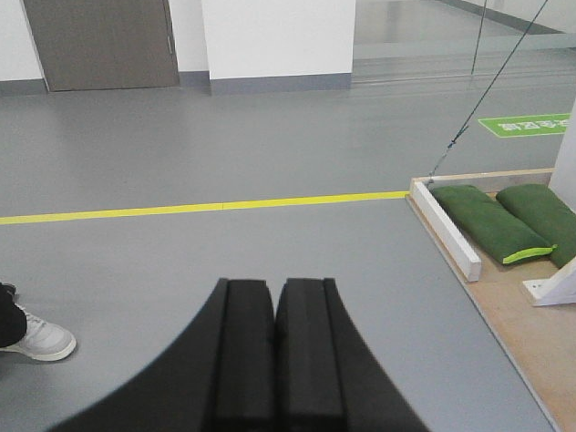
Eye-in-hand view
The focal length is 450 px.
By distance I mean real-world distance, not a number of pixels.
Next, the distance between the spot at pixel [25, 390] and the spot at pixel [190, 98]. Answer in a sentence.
The distance separating the spot at pixel [25, 390] and the spot at pixel [190, 98] is roughly 2.20 metres.

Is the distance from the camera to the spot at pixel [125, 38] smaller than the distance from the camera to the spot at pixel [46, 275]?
no

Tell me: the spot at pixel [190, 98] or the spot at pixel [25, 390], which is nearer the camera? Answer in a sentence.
Of the spot at pixel [190, 98] and the spot at pixel [25, 390], the shallower in depth is the spot at pixel [25, 390].

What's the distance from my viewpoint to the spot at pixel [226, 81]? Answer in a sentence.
In this image, the depth of the spot at pixel [226, 81] is roughly 2.99 metres.

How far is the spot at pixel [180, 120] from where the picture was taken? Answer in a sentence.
Seen from the camera, the spot at pixel [180, 120] lies at a depth of 2.66 metres.

